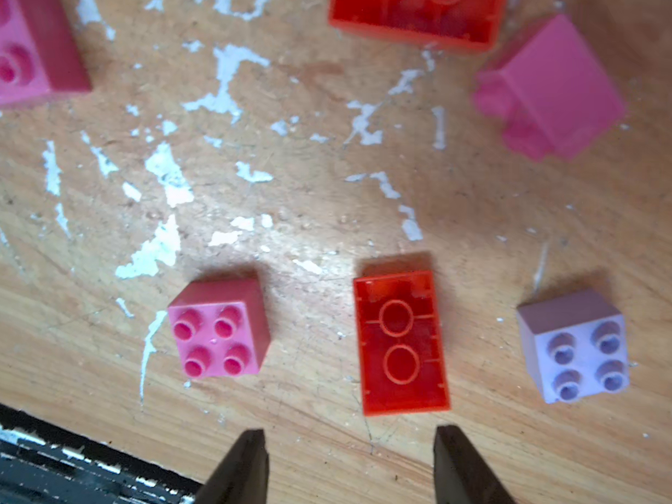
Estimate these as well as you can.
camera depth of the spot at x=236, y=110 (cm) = 13.7
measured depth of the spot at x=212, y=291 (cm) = 15.2
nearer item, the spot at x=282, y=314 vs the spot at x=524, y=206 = spot at x=524, y=206
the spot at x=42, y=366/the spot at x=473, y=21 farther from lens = spot at x=42, y=366
